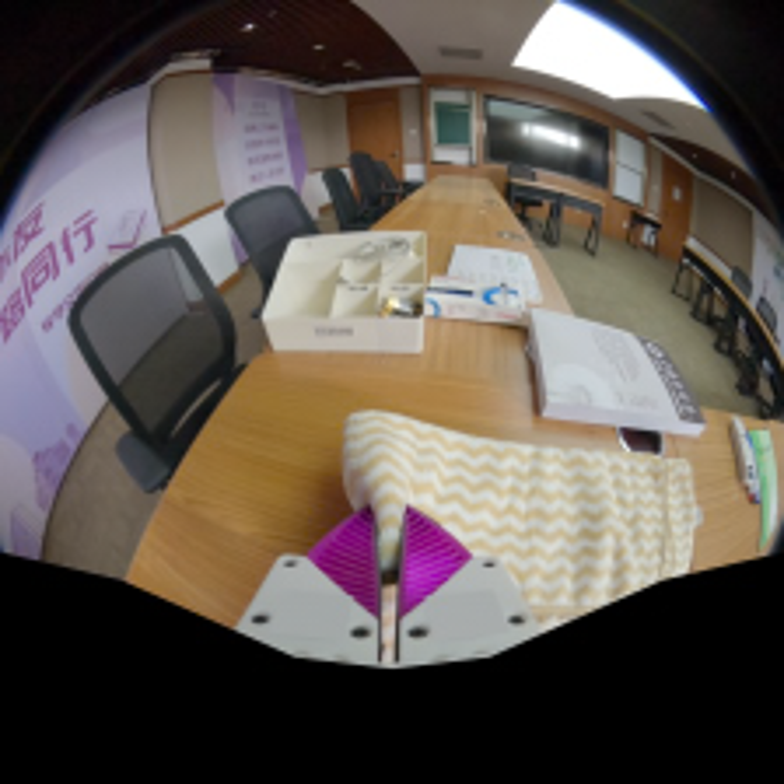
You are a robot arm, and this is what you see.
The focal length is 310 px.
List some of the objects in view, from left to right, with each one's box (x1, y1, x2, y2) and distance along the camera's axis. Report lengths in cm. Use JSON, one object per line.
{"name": "black mesh office chair", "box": [70, 234, 245, 494], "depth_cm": 61.0}
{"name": "black mesh office chair", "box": [224, 186, 318, 301], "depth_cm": 101.7}
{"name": "white organizer box", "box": [262, 231, 427, 354], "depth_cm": 44.6}
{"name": "black mesh office chair", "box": [322, 168, 374, 231], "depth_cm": 161.4}
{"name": "black mesh office chair", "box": [350, 150, 396, 217], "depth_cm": 202.1}
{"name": "black mesh office chair", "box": [374, 161, 424, 200], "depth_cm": 251.1}
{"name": "black mesh office chair", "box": [374, 161, 406, 210], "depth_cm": 179.9}
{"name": "blue white flat box", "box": [424, 276, 528, 326], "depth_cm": 43.9}
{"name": "white thick book", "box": [448, 245, 542, 304], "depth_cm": 57.9}
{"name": "black table", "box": [511, 178, 602, 256], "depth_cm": 266.3}
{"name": "white thick book", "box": [528, 308, 704, 434], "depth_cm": 32.5}

